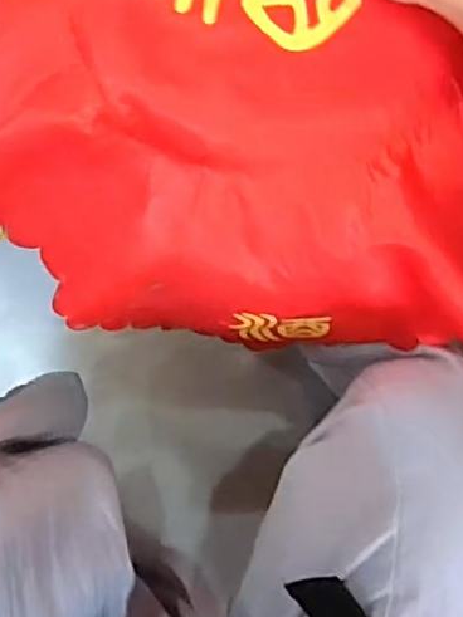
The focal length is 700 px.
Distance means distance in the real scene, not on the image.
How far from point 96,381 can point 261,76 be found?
0.449m

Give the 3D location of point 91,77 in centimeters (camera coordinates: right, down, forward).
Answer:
(-7.2, -11.9, 34.2)

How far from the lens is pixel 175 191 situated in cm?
35.9

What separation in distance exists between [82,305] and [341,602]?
20.9 centimetres

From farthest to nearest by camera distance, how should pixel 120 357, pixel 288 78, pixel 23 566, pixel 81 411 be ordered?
pixel 120 357
pixel 81 411
pixel 23 566
pixel 288 78

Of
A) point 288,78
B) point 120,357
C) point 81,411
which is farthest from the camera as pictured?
point 120,357

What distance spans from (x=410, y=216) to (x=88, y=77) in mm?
180

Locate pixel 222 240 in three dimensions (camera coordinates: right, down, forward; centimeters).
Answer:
(-0.6, -3.7, 36.7)

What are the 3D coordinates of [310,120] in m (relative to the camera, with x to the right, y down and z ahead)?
(0.039, -0.095, 0.343)

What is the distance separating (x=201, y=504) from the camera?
74.9 cm

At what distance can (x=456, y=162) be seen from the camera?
1.204ft

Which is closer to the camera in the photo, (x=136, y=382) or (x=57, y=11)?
(x=57, y=11)

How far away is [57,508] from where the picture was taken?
1.366ft

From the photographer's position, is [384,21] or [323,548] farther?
[323,548]

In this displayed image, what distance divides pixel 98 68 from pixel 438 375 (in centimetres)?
25.0

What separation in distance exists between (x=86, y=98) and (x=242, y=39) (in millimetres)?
84

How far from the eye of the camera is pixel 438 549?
0.376m

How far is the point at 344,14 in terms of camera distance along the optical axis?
0.343m

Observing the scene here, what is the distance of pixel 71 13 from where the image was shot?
14.06 inches

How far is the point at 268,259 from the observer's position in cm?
37.1

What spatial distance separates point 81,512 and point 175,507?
0.326 meters

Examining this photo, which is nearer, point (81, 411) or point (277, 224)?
point (277, 224)

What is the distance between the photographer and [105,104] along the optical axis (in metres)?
0.339
